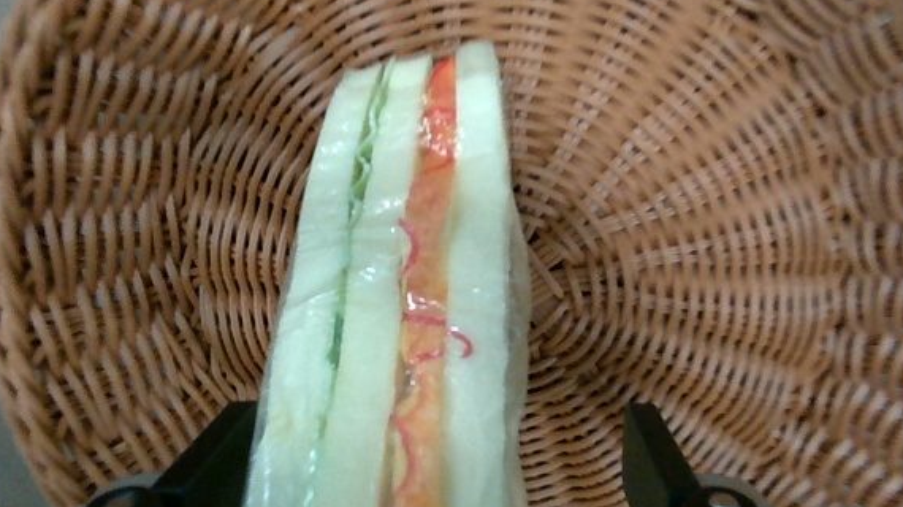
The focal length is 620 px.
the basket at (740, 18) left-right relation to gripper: right
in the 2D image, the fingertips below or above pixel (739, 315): below
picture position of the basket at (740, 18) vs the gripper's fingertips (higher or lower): higher
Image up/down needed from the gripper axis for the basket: up
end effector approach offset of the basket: 3 cm
